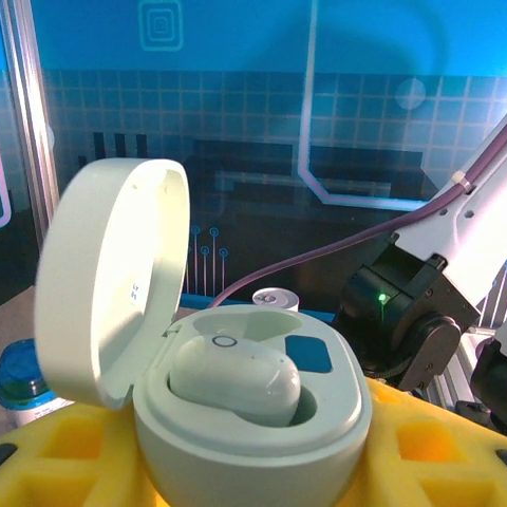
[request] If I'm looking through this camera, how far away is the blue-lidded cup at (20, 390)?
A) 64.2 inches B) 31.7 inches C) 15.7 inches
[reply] C
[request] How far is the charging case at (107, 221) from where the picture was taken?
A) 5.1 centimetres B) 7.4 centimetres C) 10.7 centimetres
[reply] A
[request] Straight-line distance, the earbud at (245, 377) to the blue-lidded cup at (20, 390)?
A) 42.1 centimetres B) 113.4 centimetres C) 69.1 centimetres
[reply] A
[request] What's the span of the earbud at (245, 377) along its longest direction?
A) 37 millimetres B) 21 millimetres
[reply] B
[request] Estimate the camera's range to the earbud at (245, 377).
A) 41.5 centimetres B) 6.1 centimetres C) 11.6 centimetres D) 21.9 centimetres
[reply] B
